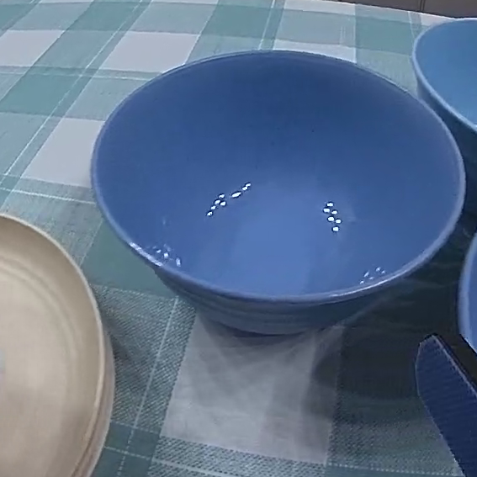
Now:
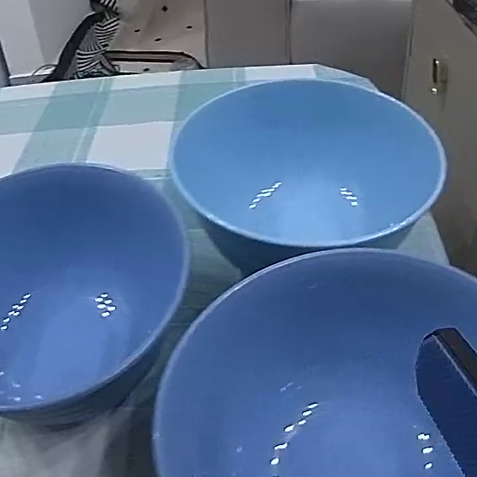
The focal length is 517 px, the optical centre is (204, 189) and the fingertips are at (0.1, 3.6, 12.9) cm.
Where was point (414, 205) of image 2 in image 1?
out of view
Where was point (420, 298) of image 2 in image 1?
out of view
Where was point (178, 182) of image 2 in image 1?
[432, 89]
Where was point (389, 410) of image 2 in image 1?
out of view
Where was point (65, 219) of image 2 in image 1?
[289, 110]
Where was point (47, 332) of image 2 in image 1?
[254, 232]
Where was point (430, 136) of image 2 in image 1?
out of view
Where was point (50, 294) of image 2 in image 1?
[264, 192]
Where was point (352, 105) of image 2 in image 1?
out of view
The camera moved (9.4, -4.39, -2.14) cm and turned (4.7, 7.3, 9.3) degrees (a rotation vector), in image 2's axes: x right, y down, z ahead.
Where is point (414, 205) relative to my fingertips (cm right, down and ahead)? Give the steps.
In image 1: out of view, so can't triangulate
Depth by eye: about 29.1 cm
Right of the camera: about 12.5 cm
Down from the camera: about 1.0 cm
Offset = (right, down, depth) - fingertips = (12.5, 1.0, 29.1) - (0.1, 3.6, 12.9) = (12.4, -2.6, 16.2) cm
Would the fingertips close on that exact spot? no
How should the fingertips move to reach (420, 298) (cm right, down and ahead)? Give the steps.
In image 1: out of view, so can't triangulate
Depth by eye: about 23.1 cm
Right of the camera: about 10.4 cm
Down from the camera: about 5.3 cm
Offset = (right, down, depth) - fingertips = (10.4, 5.3, 23.1) - (0.1, 3.6, 12.9) = (10.3, 1.7, 10.2) cm
Would the fingertips close on that exact spot? no
